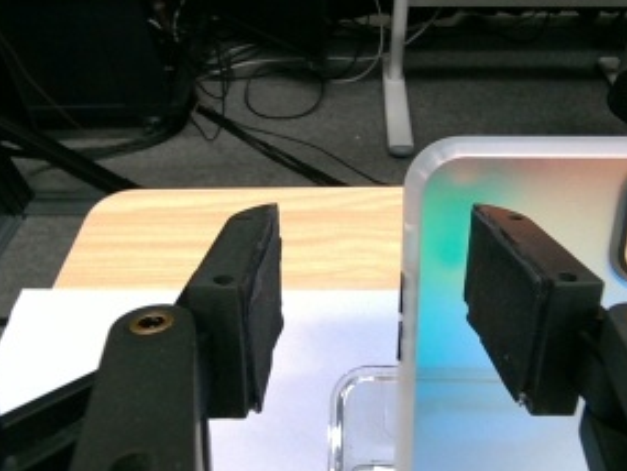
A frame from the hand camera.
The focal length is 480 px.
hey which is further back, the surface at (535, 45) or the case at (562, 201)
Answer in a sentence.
Between the surface at (535, 45) and the case at (562, 201), the more distant from the lens is the surface at (535, 45).
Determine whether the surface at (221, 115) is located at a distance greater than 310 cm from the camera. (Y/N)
N
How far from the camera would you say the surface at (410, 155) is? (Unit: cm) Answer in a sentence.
From where the picture was taken, the surface at (410, 155) is about 130.4 cm away.
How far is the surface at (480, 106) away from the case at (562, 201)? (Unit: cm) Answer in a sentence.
The surface at (480, 106) and the case at (562, 201) are 147.0 cm apart.
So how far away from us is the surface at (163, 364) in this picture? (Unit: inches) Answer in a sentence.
The z-distance from the camera to the surface at (163, 364) is 2.6 in.
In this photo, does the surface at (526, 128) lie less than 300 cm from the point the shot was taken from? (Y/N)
Y
